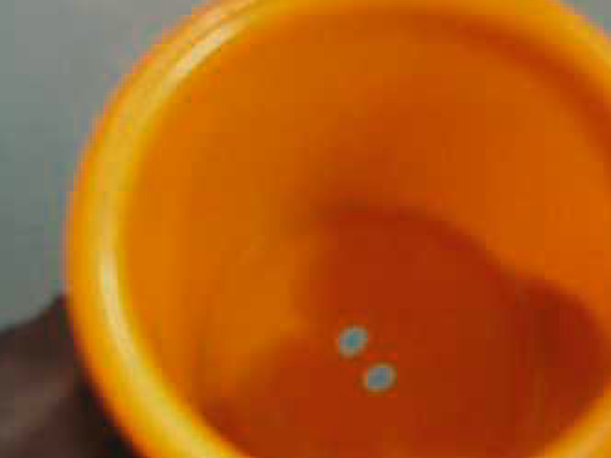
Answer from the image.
From this vantage point, how far off is the spot at pixel x=56, y=192? Measure in cm. Roughly is fine. Answer: ~27 centimeters
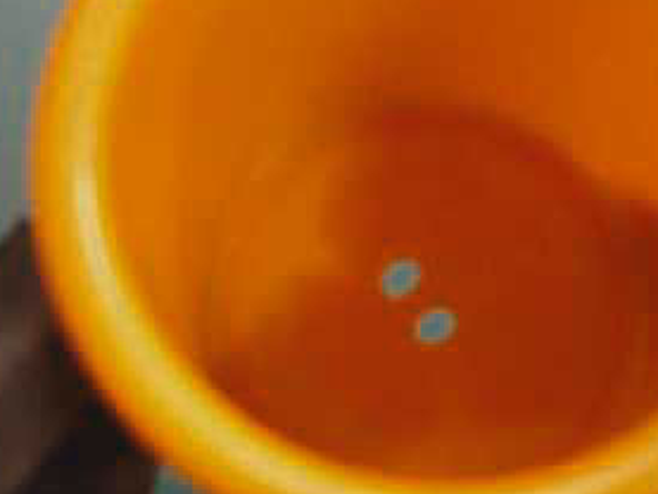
From this vantage point, how far off is the spot at pixel x=400, y=231? Measure in cm. Roughly is fine. Answer: ~16 centimeters
